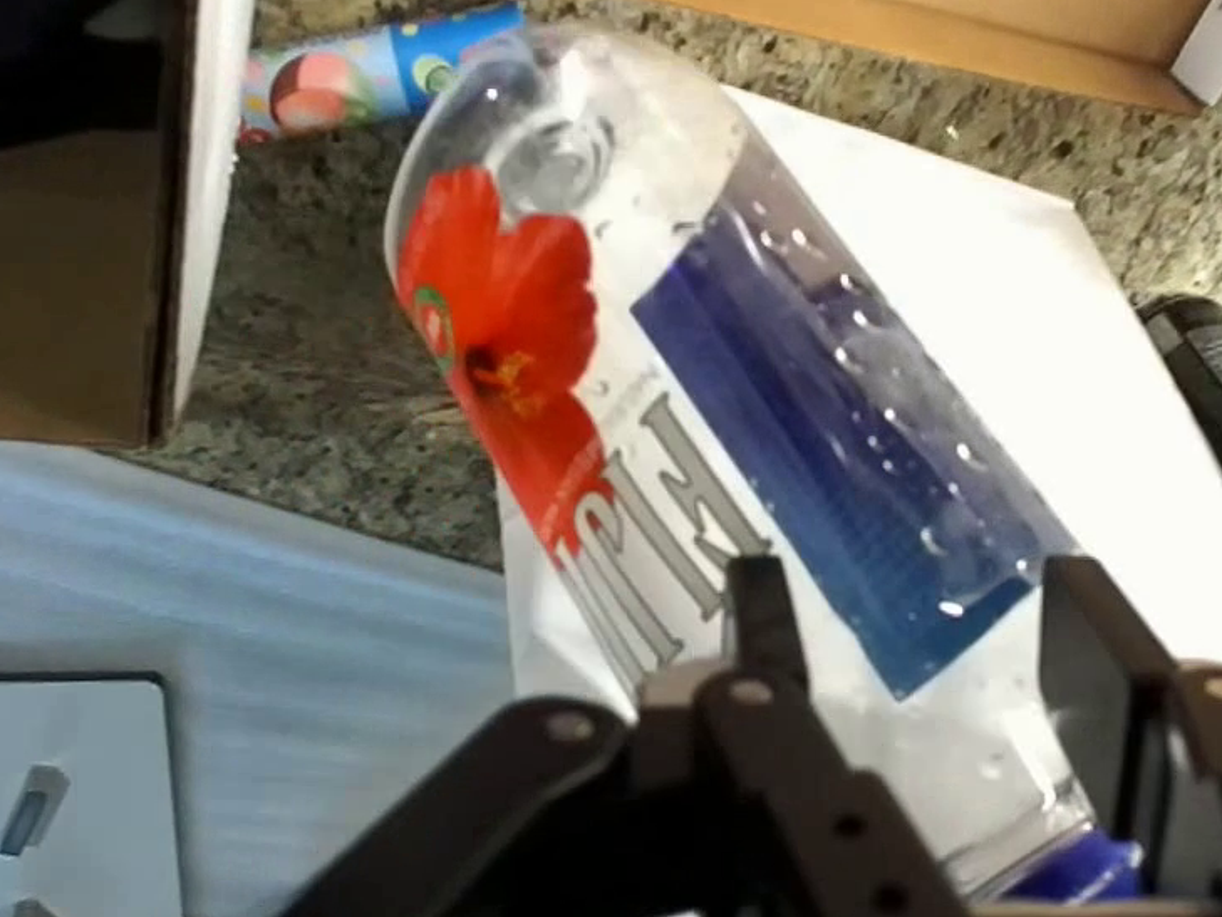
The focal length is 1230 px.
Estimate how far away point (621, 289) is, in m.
0.183
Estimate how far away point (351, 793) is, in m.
0.638
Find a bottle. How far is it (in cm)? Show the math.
Pixel: (719, 414)
Endpoints: (573, 597), (911, 336)
Span in the image = √((911 − 573)² + (597 − 336)²) = 427 px
Actual span ≈ 6.7 cm
Depth = focal length × actual span ÷ span in the image = 1230 × 6.7 ÷ 427 = 19.3 cm
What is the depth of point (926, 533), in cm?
17.5
